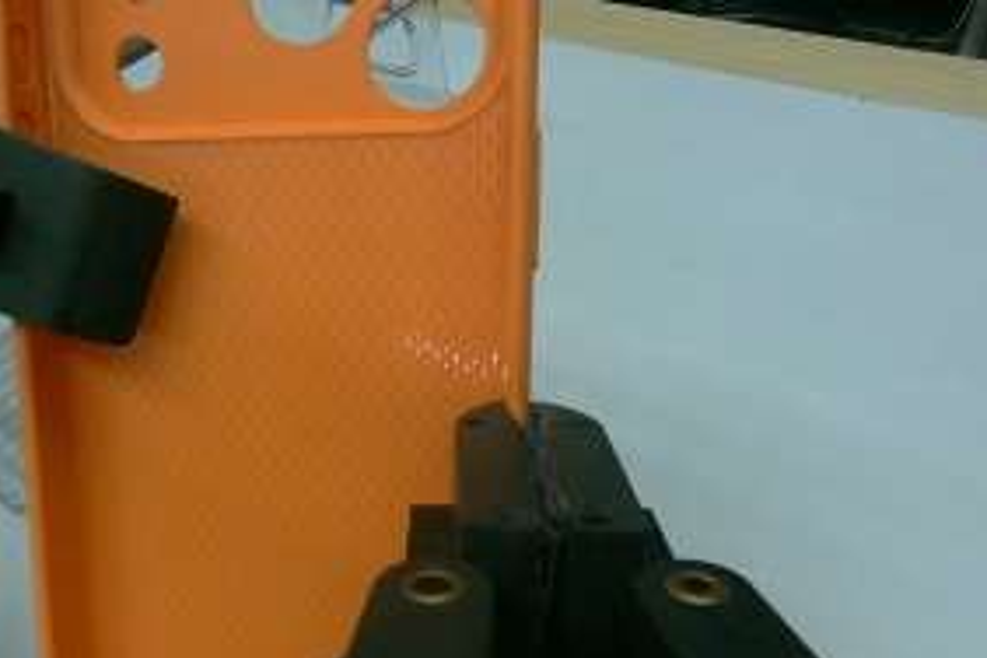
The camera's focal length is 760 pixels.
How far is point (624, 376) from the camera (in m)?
0.261
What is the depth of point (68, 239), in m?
0.100
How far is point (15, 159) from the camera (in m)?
0.098
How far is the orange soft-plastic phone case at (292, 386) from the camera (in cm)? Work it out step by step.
Physical size ≈ 6.6 cm
Opposite edges: (22, 386), (526, 386)
Apparent size = 526 - 22 = 504 px
Distance = focal length * physical size / apparent size = 760 * 6.6 / 504 = 10.0 cm
